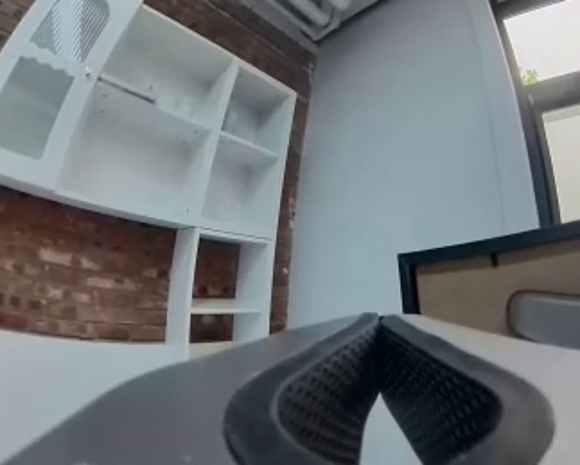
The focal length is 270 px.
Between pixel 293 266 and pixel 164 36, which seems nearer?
pixel 164 36

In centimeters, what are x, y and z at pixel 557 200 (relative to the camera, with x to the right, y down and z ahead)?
(95.5, -8.3, 66.3)

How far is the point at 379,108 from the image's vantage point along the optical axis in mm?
1100

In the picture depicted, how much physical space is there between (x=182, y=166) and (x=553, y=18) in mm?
1906

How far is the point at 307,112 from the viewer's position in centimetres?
155.5

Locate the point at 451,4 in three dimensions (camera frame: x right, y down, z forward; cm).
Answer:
(68.7, -107.8, 83.0)

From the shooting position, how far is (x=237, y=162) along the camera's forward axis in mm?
1142

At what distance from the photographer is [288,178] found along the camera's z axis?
4.807 feet

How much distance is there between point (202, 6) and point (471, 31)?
1.309m

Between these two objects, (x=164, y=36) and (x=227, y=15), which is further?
(x=227, y=15)

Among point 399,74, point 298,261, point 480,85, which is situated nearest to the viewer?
point 480,85

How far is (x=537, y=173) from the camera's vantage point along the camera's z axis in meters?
0.701

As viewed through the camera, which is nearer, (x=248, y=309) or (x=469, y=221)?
(x=469, y=221)

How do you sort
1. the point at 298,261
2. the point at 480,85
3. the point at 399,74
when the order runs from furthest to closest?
the point at 298,261 → the point at 399,74 → the point at 480,85

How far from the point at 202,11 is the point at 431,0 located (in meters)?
1.179

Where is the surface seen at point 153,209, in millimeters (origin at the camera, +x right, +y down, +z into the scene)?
(-397, -58, 799)

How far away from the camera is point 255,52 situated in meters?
1.333

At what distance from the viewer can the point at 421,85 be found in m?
0.928

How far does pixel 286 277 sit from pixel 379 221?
61.0cm

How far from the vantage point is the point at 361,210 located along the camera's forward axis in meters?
1.101

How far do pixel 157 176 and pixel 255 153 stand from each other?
37.1 centimetres

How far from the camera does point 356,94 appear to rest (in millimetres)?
1239

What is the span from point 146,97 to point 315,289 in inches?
39.03
